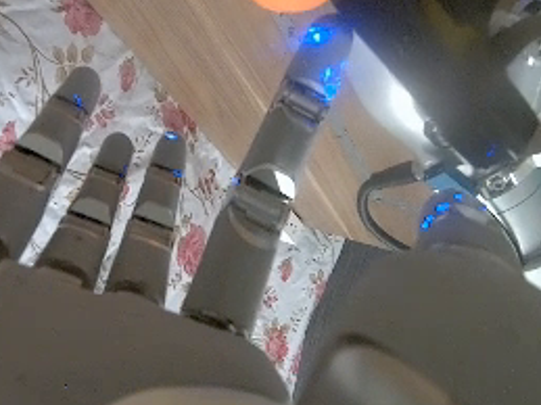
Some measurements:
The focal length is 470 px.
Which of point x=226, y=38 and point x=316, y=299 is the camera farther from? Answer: Point x=316, y=299 is further away.
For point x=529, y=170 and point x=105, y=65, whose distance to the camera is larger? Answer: That's point x=105, y=65.
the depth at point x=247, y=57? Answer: Close to 52.7cm.
